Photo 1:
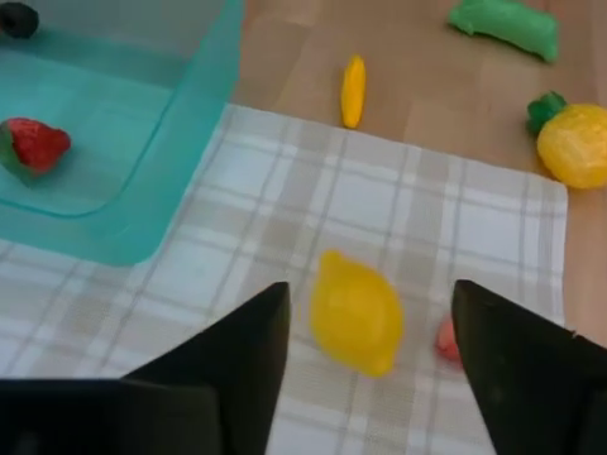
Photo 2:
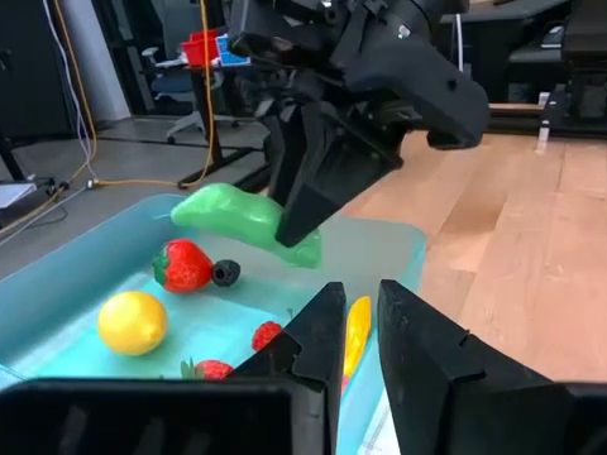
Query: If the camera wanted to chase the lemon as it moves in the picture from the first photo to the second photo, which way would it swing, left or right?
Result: left
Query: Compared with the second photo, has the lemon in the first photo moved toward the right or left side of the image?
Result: right
